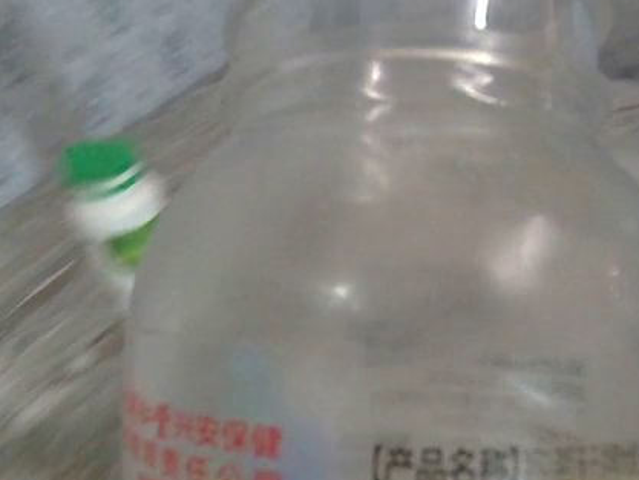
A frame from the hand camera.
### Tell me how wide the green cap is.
About 0.042m

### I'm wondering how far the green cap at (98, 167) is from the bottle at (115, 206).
About 0.022m

